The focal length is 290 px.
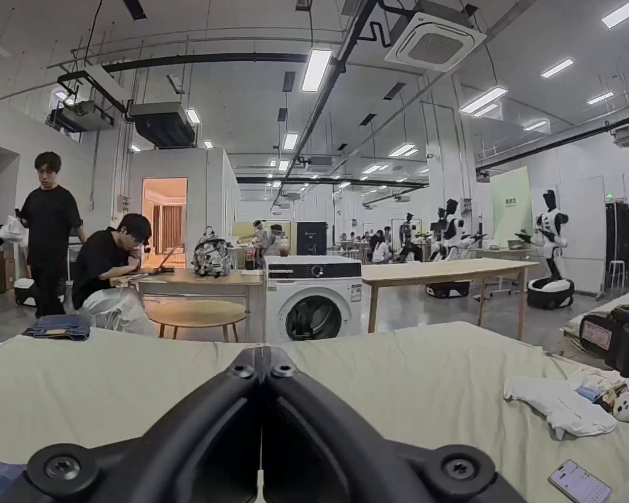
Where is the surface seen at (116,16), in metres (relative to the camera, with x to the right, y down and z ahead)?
(-3.585, -4.540, 3.278)

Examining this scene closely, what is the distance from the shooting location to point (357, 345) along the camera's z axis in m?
1.127

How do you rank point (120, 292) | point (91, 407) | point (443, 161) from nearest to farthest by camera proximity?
point (91, 407) < point (120, 292) < point (443, 161)

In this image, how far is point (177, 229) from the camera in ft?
20.585

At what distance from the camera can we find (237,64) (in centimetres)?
592.7

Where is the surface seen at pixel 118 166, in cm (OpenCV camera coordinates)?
(-430.1, -185.1, 512.3)

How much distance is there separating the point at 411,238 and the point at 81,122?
26.348 ft

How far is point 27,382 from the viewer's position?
1.480 ft

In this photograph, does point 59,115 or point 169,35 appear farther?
point 169,35

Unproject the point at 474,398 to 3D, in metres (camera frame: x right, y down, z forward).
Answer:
(0.453, 0.403, 0.661)

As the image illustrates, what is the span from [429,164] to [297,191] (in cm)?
384.3

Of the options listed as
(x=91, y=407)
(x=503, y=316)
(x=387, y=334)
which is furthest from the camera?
(x=503, y=316)

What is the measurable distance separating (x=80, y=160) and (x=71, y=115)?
1.129 m

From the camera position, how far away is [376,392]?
754mm

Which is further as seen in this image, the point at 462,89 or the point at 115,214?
the point at 462,89

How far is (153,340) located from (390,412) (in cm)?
90.4

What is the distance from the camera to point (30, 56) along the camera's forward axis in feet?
10.130

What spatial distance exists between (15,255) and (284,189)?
693.4cm

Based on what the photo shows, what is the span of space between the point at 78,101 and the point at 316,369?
6.375 metres

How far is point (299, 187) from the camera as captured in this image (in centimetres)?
833.8

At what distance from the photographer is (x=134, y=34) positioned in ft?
12.952

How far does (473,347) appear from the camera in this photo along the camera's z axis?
1.015m
